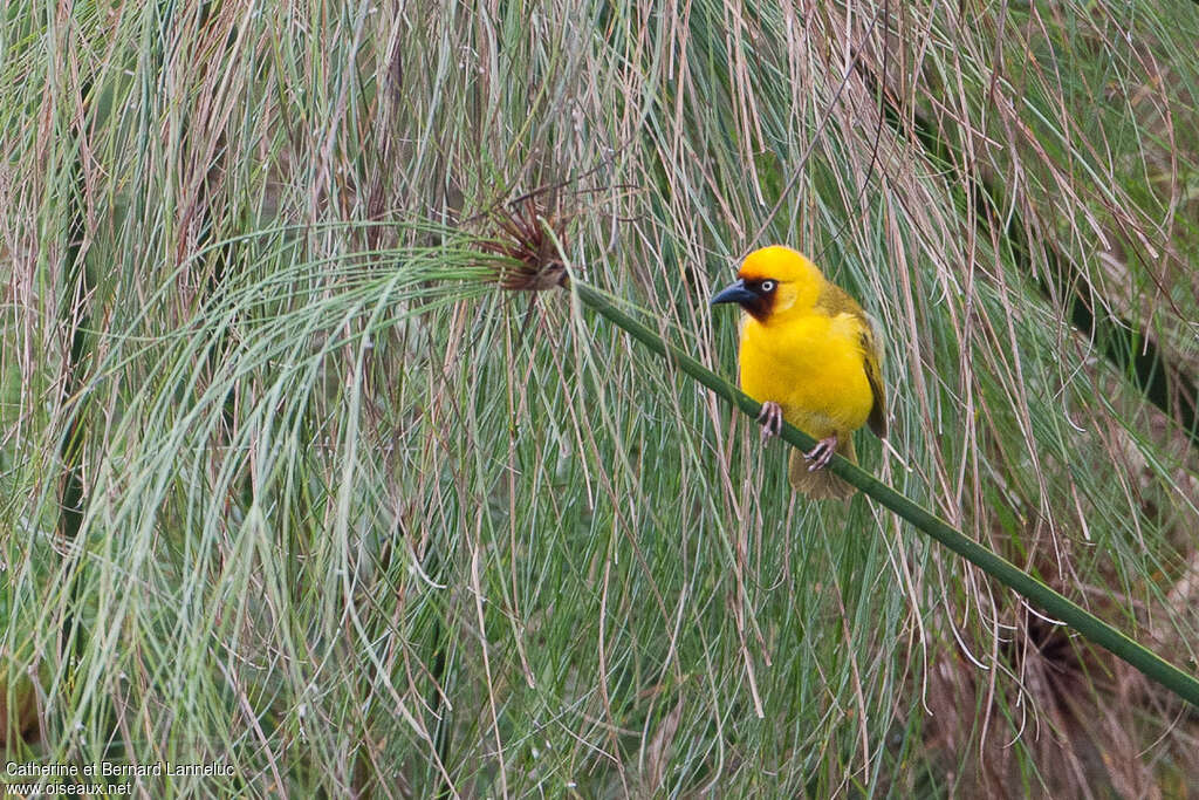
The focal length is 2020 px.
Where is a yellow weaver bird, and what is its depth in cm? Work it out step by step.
Pixel: (808, 362)
Edges: (769, 247), (849, 494)
Span in pixels = sqrt((849 - 769)^2 + (494 - 247)^2) = 260 px
Physical span: about 11.3 cm
Depth = focal length * physical span / span in pixels = 2020 * 11.3 / 260 = 87.8 cm
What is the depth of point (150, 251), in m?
0.789
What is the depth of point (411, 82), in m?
0.767
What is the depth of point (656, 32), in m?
0.800
